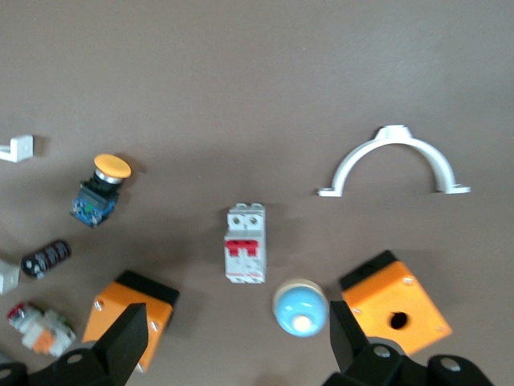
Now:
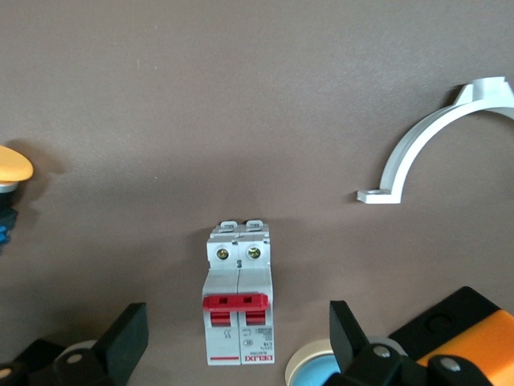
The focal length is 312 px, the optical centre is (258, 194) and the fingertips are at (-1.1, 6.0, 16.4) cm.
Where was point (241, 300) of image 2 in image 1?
[244, 242]
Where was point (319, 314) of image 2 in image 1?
[296, 263]
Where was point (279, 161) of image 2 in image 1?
[272, 168]
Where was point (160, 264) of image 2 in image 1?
[199, 228]
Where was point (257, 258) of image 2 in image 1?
[255, 224]
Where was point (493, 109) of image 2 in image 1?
[399, 143]
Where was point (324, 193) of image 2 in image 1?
[298, 189]
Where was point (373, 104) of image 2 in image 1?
[329, 135]
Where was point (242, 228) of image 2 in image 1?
[248, 208]
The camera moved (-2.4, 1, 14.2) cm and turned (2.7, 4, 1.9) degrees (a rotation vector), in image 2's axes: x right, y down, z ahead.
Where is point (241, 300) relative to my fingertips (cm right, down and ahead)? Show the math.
Match in image 1: (244, 242)
Lens distortion: small
Corrected for the turn = (244, 242) rotated by (-2.7, -4, -1.9) degrees = (224, 258)
Parallax in y = 258 − 300 = -42 px
Pixels from centre = 258 − 194 = 64 px
Depth = (focal length × move down − pixels from centre × move ahead) / parallax = (312 × 1 − 64 × 14.2) / (-42) = (312 − 908.8) / (-42) = -596.8 / (-42) = 14.2 cm
Right of the camera = (x − centre x) × depth / focal length = (241 − 258) × 14.2 / 312 = -0.8 cm
Down from the camera = (y − centre y) × depth / focal length = (300 − 194) × 14.2 / 312 = 4.8 cm
From the fingertips = (right, down, depth) − fingertips = (-0.8, 4.8, 14.2) − (-1.1, 6.0, 16.4) = (0.3, -1.2, -2.2) cm
Would the fingertips close on that exact spot? maybe
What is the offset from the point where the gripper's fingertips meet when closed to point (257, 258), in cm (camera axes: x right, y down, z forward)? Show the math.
Match in image 1: (255, 224)
Lens distortion: small
Corrected for the turn = (255, 224) rotated by (-2.7, -4, -1.9) degrees = (234, 239)
Parallax in x = 234 − 257 = -23 px
Pixels from centre = 234 − 258 = -24 px
Depth = (focal length × move right − pixels from centre × move ahead) / parallax = (312 × (-2.4) − (-24) × 14.2) / (-23) = (-748.8 − (-340.8)) / (-23) = -408 / (-23) = 17.7 cm
Right of the camera = (x − centre x) × depth / focal length = (257 − 258) × 17.7 / 312 = -0.1 cm
Down from the camera = (y − centre y) × depth / focal length = (258 − 194) × 17.7 / 312 = 3.6 cm
From the fingertips = (right, down, depth) − fingertips = (-0.1, 3.6, 17.7) − (-1.1, 6.0, 16.4) = (1.0, -2.4, 1.3) cm
Would the fingertips close on that exact spot? no
